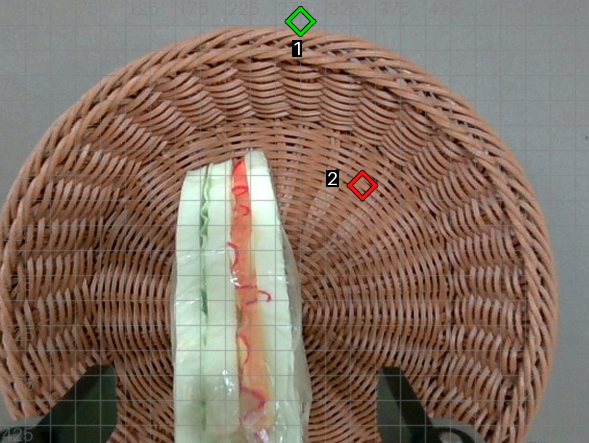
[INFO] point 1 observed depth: 26.6 cm
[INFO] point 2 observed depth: 26.1 cm
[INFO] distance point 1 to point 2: 10.5 cm
